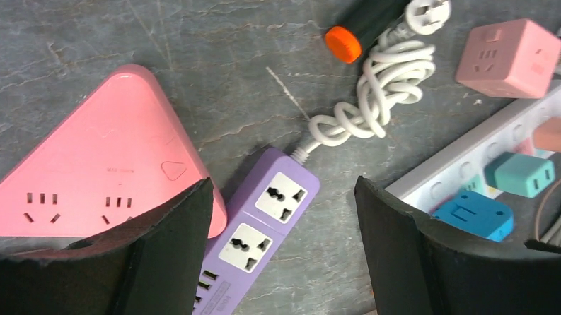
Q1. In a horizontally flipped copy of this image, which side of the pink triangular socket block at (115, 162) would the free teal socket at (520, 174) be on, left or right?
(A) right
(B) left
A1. (B) left

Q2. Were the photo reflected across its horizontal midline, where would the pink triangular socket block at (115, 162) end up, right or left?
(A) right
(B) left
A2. (B) left

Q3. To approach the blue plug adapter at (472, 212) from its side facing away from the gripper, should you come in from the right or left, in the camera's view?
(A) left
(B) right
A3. (B) right

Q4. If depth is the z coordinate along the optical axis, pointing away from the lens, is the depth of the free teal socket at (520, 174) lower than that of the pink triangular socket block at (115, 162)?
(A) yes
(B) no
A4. (B) no

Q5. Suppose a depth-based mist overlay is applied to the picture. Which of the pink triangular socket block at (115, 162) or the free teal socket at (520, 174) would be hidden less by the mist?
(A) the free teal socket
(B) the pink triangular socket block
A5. (B) the pink triangular socket block

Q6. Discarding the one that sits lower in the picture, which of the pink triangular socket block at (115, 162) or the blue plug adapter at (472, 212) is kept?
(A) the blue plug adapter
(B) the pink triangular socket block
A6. (B) the pink triangular socket block

